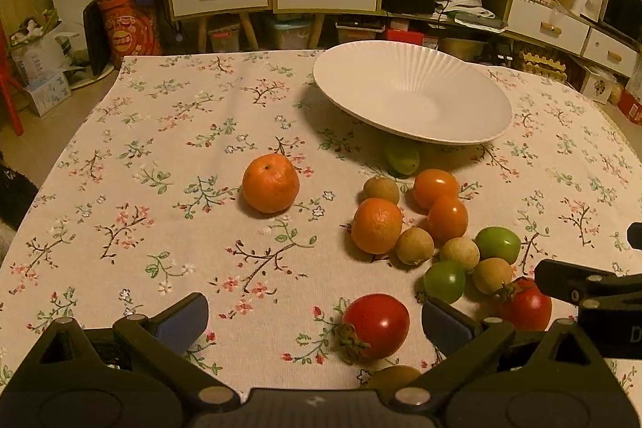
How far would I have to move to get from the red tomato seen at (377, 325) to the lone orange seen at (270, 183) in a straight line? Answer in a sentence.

My estimate is 119 mm.

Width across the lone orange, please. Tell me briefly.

About 42 mm across.

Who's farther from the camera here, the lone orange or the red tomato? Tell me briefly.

Farther: the lone orange

